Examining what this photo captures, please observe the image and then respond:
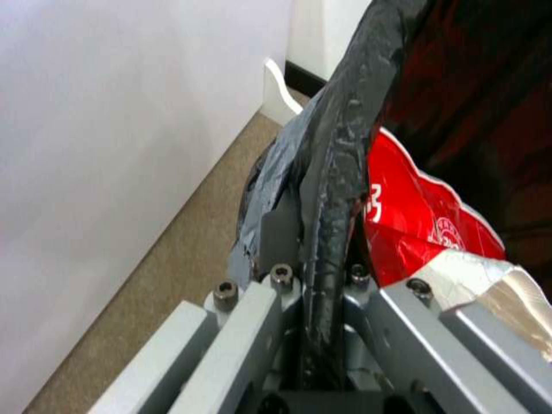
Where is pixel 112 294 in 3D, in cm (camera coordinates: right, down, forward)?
(-25.8, 10.5, 44.2)

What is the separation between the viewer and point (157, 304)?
460 millimetres

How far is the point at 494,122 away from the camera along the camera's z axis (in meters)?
0.180

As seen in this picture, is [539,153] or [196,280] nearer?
[539,153]

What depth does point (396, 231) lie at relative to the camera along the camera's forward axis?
143 millimetres

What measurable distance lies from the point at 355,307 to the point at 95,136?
1.127 ft

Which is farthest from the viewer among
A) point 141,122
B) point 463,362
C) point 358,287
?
point 141,122

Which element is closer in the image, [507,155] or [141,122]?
[507,155]

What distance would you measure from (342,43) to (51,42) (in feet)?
1.777

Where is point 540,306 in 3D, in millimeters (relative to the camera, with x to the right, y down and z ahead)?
(112, 32, 118)

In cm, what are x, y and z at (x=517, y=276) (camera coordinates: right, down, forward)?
(10.6, 2.3, 12.2)

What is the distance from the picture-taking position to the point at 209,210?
1.803ft

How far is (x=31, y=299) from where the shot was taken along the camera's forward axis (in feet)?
1.062

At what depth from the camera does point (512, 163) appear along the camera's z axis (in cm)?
18.6

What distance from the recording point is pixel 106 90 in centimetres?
31.7

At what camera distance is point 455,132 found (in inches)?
7.53

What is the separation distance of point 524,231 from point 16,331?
498 mm

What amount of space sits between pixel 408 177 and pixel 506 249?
0.356 feet

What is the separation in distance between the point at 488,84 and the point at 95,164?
0.386 meters

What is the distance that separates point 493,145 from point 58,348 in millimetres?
517

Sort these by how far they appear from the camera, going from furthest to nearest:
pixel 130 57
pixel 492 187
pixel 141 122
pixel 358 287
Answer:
pixel 141 122, pixel 130 57, pixel 492 187, pixel 358 287

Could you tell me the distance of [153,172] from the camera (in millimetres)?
431

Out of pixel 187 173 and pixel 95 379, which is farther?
pixel 187 173
